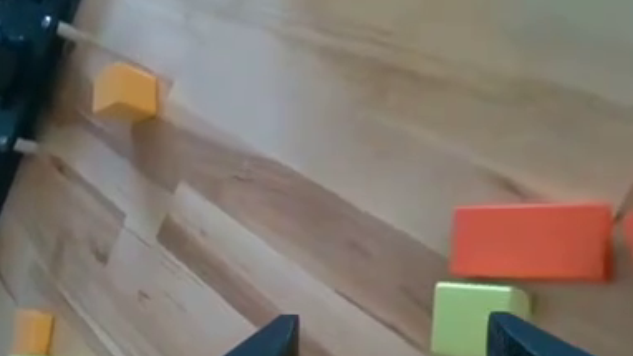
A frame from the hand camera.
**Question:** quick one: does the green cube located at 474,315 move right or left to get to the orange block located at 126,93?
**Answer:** left

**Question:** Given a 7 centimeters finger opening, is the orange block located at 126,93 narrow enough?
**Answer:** Yes

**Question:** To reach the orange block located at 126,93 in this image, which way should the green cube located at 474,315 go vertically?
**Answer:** up

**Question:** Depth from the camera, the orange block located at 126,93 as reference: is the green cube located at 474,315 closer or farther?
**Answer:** closer

